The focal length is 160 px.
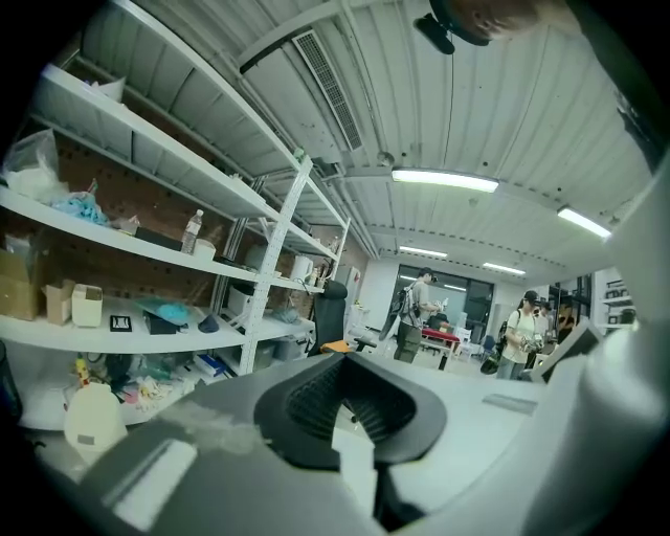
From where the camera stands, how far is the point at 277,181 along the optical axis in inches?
50.27

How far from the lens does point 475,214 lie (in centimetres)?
203.3

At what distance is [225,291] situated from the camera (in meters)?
1.274

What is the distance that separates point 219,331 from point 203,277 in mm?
581

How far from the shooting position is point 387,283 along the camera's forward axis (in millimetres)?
4711

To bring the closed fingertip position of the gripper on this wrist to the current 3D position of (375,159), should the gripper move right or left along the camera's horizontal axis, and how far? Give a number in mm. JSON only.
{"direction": "right", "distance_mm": 504}

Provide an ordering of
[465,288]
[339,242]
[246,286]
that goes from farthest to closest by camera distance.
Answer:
1. [465,288]
2. [339,242]
3. [246,286]

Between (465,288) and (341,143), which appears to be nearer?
(341,143)

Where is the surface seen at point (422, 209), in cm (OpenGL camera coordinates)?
(152.0, 107.5, -252.1)

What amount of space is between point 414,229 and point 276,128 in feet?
10.381

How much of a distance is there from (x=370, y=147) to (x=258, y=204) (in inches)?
66.33

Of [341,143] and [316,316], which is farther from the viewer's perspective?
[341,143]

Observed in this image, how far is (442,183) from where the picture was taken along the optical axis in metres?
1.398

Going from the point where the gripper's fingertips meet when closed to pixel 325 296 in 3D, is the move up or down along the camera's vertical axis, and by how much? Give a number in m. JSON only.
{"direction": "down", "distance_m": 0.182}

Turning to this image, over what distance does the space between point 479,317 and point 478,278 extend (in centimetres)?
120.9

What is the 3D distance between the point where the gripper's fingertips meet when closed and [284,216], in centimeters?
105.5

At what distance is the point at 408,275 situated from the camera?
4.579 metres

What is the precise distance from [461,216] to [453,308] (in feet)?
10.247

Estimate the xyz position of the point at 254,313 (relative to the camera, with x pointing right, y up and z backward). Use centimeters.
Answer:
(-52.9, -28.1, -92.8)

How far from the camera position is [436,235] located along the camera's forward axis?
10.178ft

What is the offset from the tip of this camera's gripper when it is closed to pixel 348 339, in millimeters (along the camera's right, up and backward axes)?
(192, -1241, -2666)

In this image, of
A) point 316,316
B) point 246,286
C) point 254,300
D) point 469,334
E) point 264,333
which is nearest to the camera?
point 254,300

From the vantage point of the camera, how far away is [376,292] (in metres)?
4.751

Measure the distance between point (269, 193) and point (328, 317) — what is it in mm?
1387

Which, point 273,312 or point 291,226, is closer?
point 291,226

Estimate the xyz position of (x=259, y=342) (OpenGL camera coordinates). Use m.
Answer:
(-0.664, -0.621, -1.192)

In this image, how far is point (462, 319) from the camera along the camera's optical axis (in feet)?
11.901
